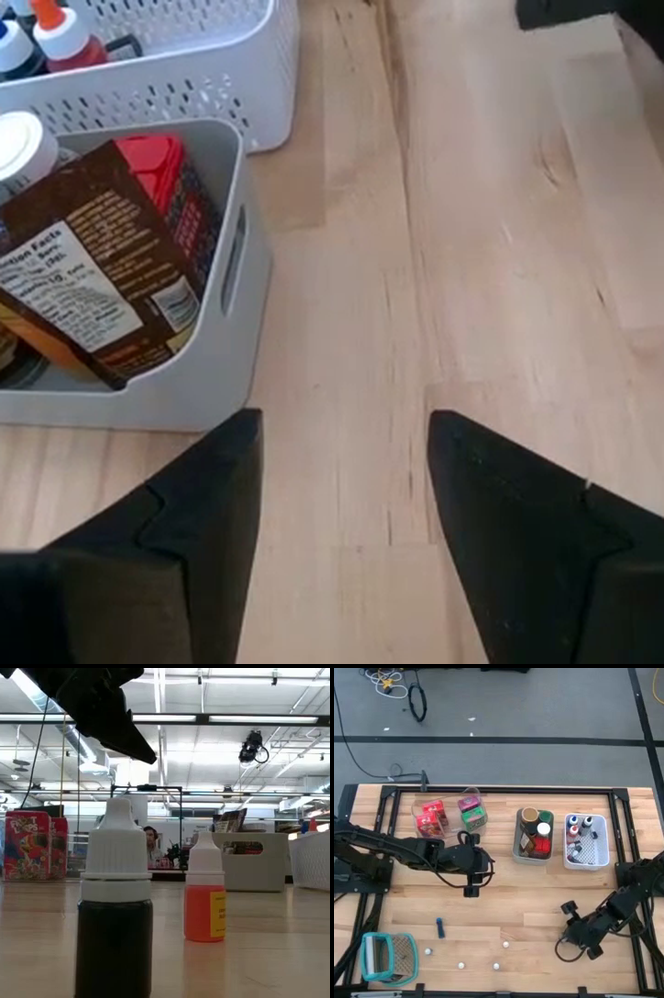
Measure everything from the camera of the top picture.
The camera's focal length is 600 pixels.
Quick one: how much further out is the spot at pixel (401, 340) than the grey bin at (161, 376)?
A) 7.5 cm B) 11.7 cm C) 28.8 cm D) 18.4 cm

A

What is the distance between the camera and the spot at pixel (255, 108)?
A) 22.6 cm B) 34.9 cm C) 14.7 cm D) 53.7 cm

B

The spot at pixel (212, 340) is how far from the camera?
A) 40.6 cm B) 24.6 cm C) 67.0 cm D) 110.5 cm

B

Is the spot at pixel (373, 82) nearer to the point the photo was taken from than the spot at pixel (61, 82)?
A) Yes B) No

B

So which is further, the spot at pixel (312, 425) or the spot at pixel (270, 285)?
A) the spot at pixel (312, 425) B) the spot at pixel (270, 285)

B

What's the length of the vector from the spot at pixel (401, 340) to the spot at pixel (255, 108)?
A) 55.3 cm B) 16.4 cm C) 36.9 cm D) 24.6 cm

B

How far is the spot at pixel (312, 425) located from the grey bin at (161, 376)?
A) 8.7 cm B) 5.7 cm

A

